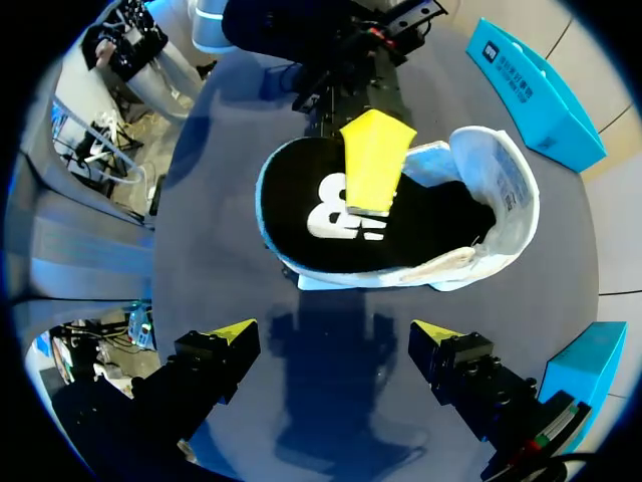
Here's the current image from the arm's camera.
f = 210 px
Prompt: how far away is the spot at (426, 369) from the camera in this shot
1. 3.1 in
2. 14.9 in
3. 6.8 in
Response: 1.

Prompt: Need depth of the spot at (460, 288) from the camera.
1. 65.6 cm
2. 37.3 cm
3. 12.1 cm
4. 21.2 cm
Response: 4.

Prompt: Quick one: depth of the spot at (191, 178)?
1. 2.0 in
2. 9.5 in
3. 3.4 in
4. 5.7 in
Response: 2.

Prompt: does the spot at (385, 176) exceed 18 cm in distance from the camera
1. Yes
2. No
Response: 2.

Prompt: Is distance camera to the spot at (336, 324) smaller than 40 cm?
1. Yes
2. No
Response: 1.

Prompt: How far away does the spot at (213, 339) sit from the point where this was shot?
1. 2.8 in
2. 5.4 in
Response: 1.

